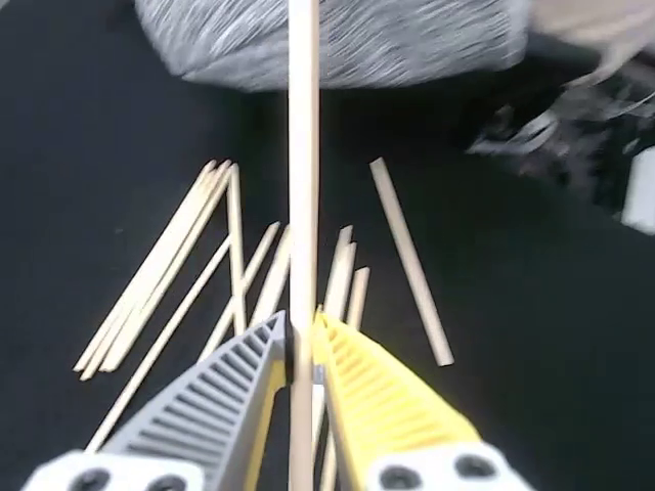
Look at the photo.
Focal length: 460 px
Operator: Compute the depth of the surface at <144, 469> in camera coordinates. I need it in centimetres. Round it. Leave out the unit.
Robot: 7
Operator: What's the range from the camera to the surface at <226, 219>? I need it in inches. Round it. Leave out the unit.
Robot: 16
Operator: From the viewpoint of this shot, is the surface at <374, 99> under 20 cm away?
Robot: no
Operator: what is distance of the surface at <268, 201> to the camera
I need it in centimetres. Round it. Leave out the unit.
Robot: 41
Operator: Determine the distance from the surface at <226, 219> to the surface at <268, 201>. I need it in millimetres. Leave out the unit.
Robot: 40
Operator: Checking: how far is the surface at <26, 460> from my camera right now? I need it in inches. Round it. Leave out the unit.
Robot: 12
